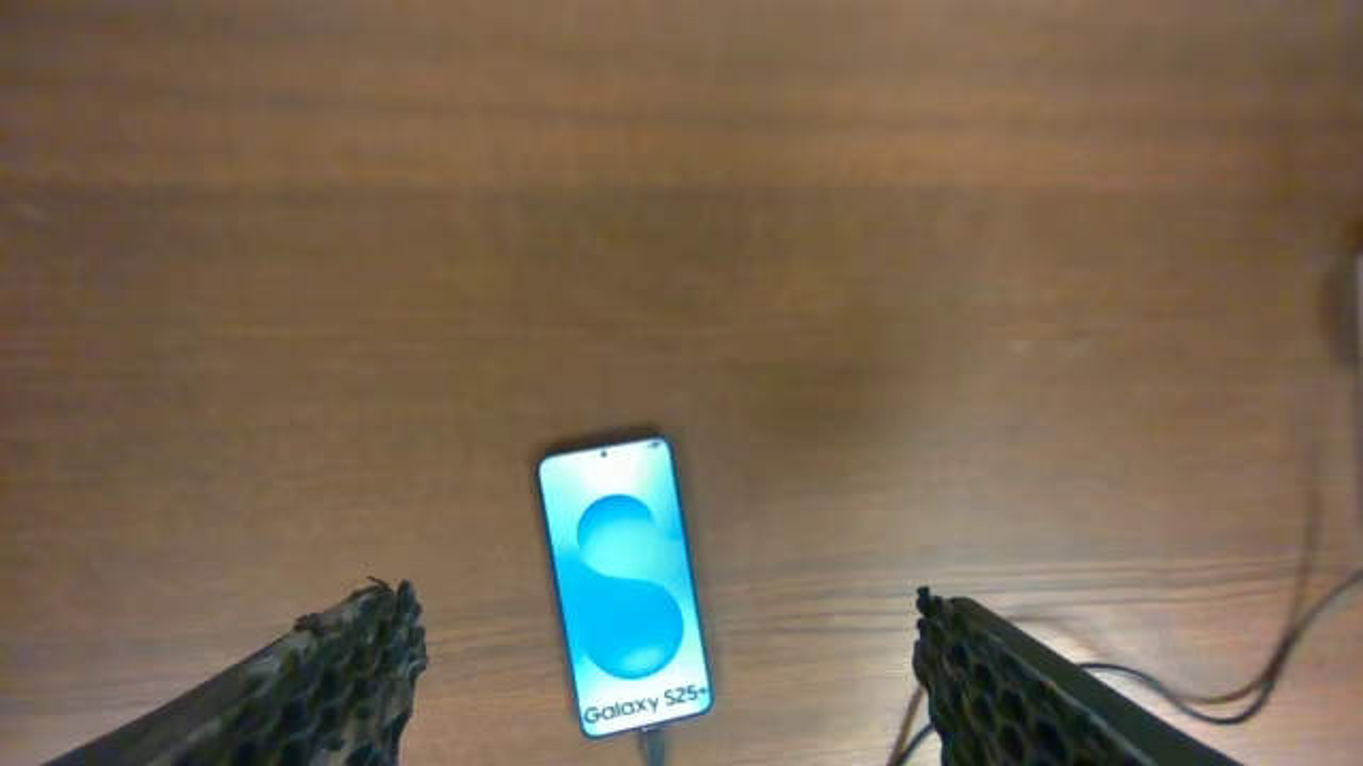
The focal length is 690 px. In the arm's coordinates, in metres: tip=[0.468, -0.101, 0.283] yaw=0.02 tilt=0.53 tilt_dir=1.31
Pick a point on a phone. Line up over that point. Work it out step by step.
Phone: pixel (608, 481)
Where the gripper would land: (594, 470)
Error right in the picture: about 0.008 m
Error up in the picture: about -0.006 m
Picture right, in the arm's axes = (cos(yaw), sin(yaw)) = (cos(0.02), sin(0.02)) = (1.000, 0.020)
Picture up, in the arm's axes = (-sin(yaw), cos(yaw)) = (-0.020, 1.000)
Move = error right * picture right + error up * picture up = 0.008 * (1.000, 0.020) + (-0.006) * (-0.020, 1.000) = (0.008, -0.006) m
Goal = tip + move = (0.468, -0.101) + (0.008, -0.006) = (0.476, -0.107) m
Length of the move = sqrt(0.008^2 + (-0.006)^2) = 0.010 m
Lined up before the move (within 0.02 m)? 0.010 < 0.02, so yes
